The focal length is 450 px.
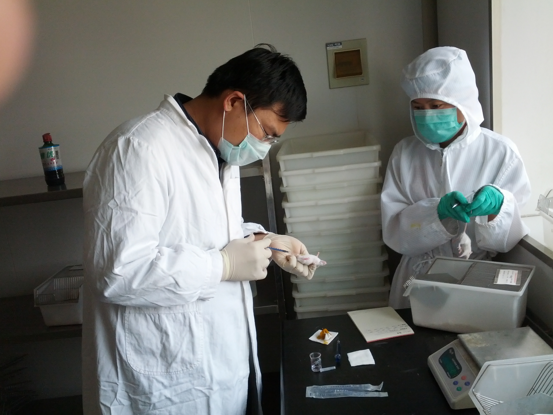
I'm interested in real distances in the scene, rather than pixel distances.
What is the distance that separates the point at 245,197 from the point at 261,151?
3.09 feet

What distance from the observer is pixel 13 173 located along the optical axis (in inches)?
82.0

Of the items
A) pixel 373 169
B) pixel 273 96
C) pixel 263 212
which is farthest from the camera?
pixel 263 212

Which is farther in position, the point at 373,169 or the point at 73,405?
the point at 73,405

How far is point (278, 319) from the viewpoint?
7.39ft

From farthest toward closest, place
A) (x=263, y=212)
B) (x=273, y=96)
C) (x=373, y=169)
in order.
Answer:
(x=263, y=212) > (x=373, y=169) > (x=273, y=96)

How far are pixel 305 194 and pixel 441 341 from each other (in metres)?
0.78

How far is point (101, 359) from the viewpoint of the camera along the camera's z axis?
1.10 metres

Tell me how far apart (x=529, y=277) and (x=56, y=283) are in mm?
1703

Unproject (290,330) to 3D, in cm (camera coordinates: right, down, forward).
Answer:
(4, 37, 133)

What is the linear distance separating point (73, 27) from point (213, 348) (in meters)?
1.57

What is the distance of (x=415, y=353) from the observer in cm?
114

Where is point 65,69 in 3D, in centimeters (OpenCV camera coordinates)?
(-93, -61, 198)

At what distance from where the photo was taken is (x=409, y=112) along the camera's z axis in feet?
6.11

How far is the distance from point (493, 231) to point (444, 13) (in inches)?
37.9

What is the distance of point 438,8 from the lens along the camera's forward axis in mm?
1860

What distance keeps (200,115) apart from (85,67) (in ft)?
3.64

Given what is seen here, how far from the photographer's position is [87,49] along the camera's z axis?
1963mm

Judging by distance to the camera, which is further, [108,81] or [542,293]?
[108,81]

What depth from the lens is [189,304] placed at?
3.52 feet

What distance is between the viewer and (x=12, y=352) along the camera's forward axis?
7.22 ft

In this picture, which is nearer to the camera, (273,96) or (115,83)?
(273,96)

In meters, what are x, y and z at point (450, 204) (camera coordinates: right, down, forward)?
(0.54, -0.01, 1.39)
